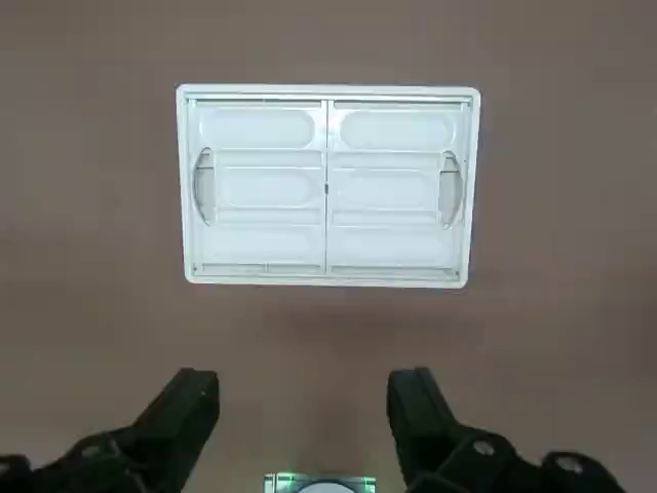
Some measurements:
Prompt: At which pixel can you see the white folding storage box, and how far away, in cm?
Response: (326, 185), 57 cm

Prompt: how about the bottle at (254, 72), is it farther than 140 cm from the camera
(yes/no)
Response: I can't answer that: there isn't a bottle in the photo.

